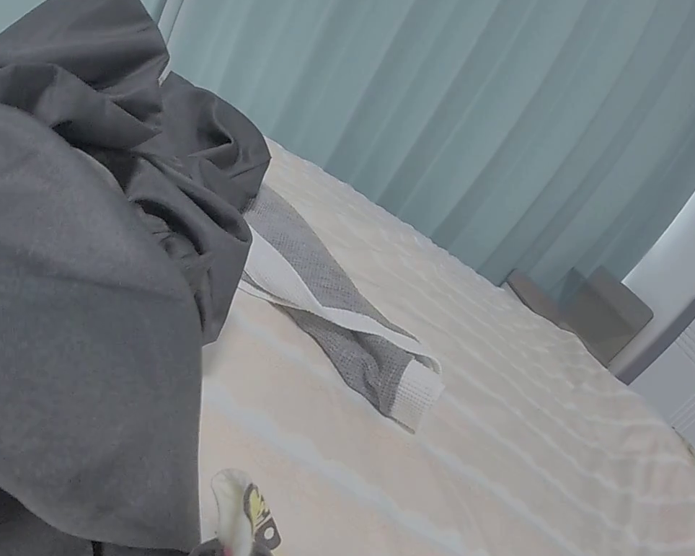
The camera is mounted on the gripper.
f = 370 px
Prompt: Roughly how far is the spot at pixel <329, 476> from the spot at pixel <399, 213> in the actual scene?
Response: 112.3 cm.

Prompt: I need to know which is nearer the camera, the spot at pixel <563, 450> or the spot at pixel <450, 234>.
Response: The spot at pixel <563, 450>.

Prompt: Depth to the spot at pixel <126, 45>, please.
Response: 16.8 cm.

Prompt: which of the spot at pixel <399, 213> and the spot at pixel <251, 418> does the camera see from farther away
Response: The spot at pixel <399, 213>.

